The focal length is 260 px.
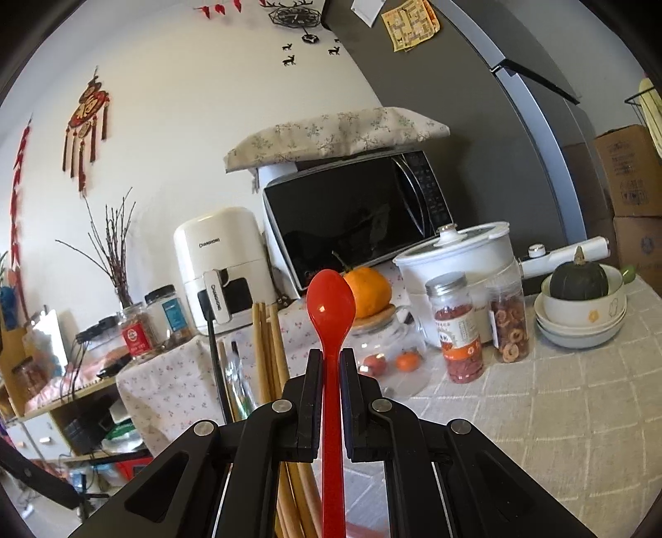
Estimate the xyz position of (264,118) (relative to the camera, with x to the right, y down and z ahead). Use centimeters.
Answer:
(-26.6, -66.9, 79.9)

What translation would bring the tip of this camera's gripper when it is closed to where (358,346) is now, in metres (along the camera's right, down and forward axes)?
(0.036, 0.043, 0.231)

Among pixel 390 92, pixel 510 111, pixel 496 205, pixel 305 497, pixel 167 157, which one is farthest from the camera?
pixel 390 92

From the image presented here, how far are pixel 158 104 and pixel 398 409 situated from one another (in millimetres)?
1282

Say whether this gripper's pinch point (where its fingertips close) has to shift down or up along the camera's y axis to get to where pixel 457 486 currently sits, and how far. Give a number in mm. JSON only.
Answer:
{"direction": "down", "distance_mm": 16}

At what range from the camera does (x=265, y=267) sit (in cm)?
62.4

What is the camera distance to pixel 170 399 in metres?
0.503

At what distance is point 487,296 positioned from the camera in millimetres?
305

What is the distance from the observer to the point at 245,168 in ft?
1.443

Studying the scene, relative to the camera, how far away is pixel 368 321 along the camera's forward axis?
34.7 cm

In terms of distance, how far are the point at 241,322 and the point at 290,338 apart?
12.0 cm

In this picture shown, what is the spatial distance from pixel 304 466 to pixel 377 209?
1.869ft

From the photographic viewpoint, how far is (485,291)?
12.00 inches

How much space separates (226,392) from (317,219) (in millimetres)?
459

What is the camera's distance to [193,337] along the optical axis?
56.9 centimetres

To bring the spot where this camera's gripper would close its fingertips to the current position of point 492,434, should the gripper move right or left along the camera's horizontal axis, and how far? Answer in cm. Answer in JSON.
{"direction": "right", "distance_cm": 16.6}

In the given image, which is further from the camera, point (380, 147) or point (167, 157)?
point (167, 157)

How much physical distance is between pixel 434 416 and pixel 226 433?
0.925 ft

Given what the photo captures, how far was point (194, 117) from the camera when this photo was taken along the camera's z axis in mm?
727

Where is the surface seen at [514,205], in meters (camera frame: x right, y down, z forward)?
(0.519, -0.246, 0.565)

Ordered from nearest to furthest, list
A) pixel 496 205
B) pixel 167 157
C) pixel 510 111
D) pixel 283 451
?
pixel 283 451, pixel 510 111, pixel 496 205, pixel 167 157

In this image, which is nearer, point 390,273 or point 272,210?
point 272,210

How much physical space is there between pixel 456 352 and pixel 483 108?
0.679 metres

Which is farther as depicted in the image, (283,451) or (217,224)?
(217,224)

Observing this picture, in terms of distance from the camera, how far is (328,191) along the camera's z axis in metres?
0.546

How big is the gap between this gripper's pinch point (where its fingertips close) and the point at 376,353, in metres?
0.241

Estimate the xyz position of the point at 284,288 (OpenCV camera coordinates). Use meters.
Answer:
(-0.123, -0.007, 0.639)
